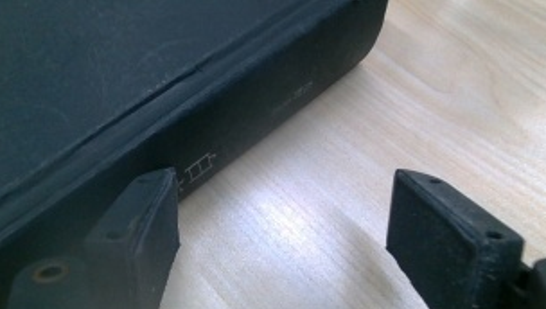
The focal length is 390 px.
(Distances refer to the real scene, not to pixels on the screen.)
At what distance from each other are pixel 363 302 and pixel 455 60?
104mm

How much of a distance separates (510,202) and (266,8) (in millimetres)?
100

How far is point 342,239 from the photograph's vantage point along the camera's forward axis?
12.2 centimetres

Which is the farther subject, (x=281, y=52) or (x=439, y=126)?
(x=439, y=126)

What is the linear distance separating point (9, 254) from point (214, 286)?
55 millimetres

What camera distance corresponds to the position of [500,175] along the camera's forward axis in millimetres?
135

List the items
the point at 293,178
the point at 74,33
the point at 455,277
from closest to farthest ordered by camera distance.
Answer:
the point at 455,277 → the point at 74,33 → the point at 293,178

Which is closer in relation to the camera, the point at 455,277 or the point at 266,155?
the point at 455,277

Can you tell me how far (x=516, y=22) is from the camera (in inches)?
6.76

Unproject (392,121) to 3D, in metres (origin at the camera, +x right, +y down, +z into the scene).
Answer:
(0.043, -0.012, 0.144)

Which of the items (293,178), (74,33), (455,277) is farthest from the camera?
(293,178)

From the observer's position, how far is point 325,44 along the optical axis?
5.23 inches

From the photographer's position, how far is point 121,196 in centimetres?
7.8

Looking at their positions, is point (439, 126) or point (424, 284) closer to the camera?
point (424, 284)

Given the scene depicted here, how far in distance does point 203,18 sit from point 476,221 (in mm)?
85

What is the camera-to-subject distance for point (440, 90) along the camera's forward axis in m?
0.15

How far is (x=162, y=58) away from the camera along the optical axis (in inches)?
4.66

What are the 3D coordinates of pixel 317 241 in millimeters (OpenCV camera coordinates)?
(13, 27, 121)

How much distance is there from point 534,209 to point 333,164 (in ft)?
0.21

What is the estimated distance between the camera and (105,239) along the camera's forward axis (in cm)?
6.3

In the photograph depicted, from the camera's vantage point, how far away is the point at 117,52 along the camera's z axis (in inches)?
4.05

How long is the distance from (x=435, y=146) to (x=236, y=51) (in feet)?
0.25

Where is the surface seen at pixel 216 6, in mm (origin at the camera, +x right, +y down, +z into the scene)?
(-17, -43, 114)
